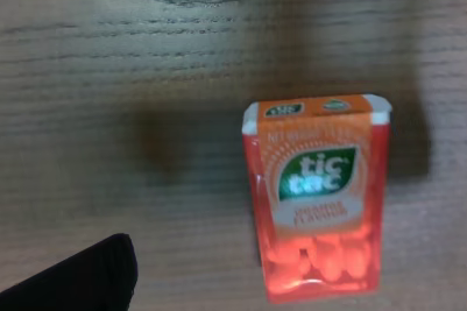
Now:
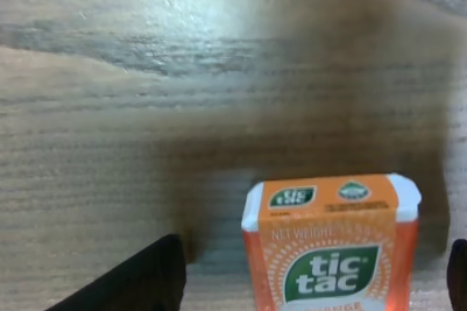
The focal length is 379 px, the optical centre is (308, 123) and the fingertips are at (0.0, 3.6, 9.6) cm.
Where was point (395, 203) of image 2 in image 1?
[369, 109]
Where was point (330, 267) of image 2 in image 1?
[316, 167]
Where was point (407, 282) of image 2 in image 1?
[381, 185]
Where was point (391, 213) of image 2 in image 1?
[367, 117]
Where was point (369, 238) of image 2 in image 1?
[349, 139]
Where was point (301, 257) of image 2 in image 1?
[292, 157]
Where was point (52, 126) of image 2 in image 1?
[73, 52]
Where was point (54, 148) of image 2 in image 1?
[76, 72]
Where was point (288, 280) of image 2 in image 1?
[281, 179]
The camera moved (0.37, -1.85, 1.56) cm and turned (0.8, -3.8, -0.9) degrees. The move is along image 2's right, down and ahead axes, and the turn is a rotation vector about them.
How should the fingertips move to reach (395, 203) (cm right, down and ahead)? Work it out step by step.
Match in image 1: (369, 109)
Lens distortion: small
With the camera's turn undone = (369, 109) rotated by (-0.8, 3.8, 0.9) degrees = (395, 115)
Shift in y = 115 - 203 = -88 px
Pixels from centre = 115 - 123 = -8 px
Depth = (focal length · move down - pixels from centre · move ahead) / shift = (379 · (-1.85) - (-8) · 1.56) / (-88) = (-701.15 - (-12.48)) / (-88) = -688.67 / (-88) = 7.8 cm
Right of the camera = (x - centre x) · depth / focal length = (395 - 308) · 7.8 / 379 = 1.8 cm
Down from the camera = (y - centre y) · depth / focal length = (203 - 123) · 7.8 / 379 = 1.6 cm
Offset = (right, down, depth) - fingertips = (1.8, 1.6, 7.8) - (0.0, 3.6, 9.6) = (1.8, -2.0, -1.8) cm
Between the fingers? no
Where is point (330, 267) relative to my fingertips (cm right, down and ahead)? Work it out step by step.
Match in image 1: (316, 167)
Lens distortion: small
With the camera's turn undone = (316, 167) rotated by (-0.8, 3.8, 0.9) degrees = (341, 173)
Shift in y = 173 - 267 = -94 px
Pixels from centre = 173 - 123 = 50 px
Depth = (focal length · move down - pixels from centre · move ahead) / shift = (379 · (-1.85) - 50 · 1.56) / (-94) = (-701.15 - 78) / (-94) = -779.15 / (-94) = 8.3 cm
Right of the camera = (x - centre x) · depth / focal length = (330 - 308) · 8.3 / 379 = 0.5 cm
Down from the camera = (y - centre y) · depth / focal length = (267 - 123) · 8.3 / 379 = 3.2 cm
Offset = (right, down, depth) - fingertips = (0.5, 3.2, 8.3) - (0.0, 3.6, 9.6) = (0.5, -0.4, -1.3) cm
Between the fingers? yes
